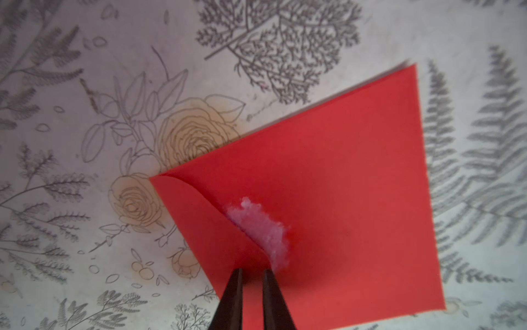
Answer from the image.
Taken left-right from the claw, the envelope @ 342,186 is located 1.4in right.
